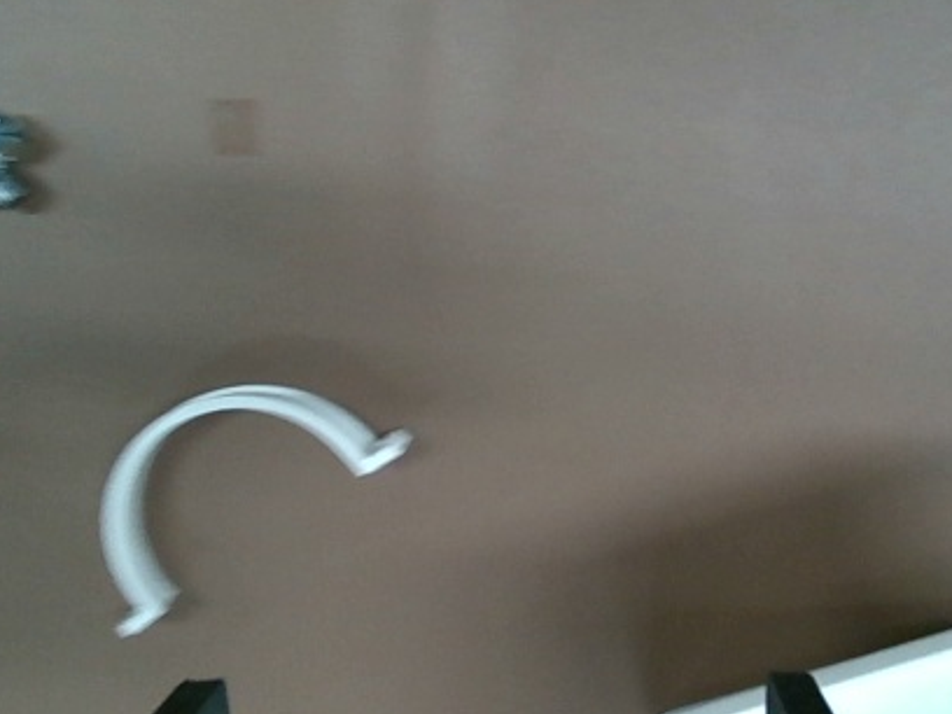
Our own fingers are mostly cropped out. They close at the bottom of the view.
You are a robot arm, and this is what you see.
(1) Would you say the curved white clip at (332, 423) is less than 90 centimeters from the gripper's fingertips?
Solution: Yes
